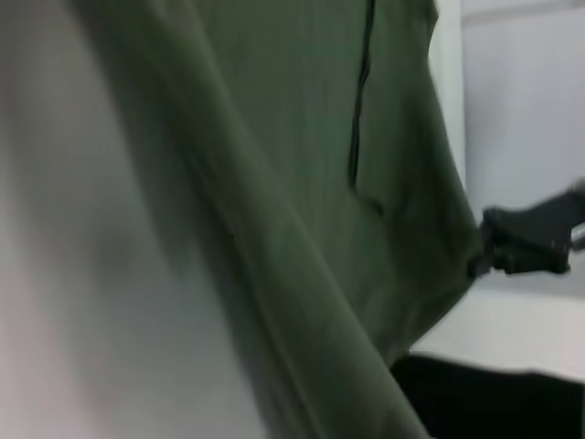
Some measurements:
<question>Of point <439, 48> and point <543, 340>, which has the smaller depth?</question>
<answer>Point <439, 48>.</answer>
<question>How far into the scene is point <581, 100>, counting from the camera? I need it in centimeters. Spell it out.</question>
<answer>Eighty centimetres.</answer>
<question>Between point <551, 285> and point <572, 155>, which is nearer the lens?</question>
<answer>Point <572, 155>.</answer>
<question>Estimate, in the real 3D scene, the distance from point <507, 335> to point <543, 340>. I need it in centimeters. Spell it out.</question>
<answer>Six centimetres.</answer>
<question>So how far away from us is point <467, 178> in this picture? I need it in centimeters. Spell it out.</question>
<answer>Eighty-nine centimetres.</answer>
